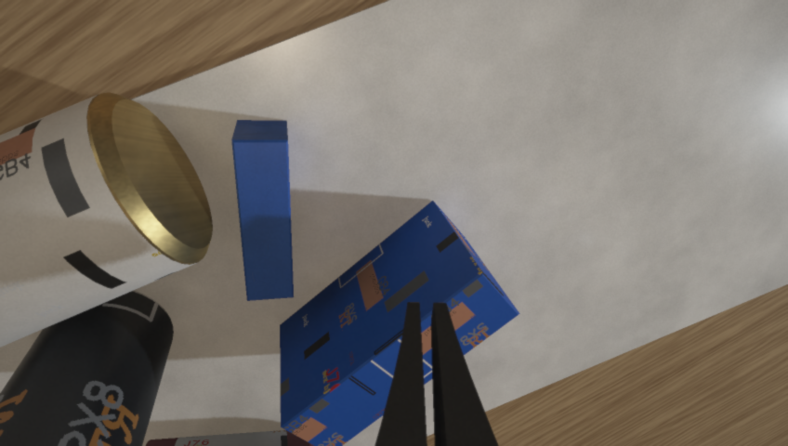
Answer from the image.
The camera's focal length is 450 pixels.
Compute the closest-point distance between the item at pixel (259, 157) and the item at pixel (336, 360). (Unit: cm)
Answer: 2.3
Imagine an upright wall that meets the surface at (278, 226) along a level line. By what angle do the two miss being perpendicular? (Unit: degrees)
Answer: 0
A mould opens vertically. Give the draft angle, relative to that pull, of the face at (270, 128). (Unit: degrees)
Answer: 0
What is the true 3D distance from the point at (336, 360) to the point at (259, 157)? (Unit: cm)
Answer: 9.2
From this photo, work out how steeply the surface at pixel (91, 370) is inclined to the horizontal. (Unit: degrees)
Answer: 90
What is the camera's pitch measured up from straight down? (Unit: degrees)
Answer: 31
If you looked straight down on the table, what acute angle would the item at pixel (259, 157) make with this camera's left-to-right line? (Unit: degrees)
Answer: 86
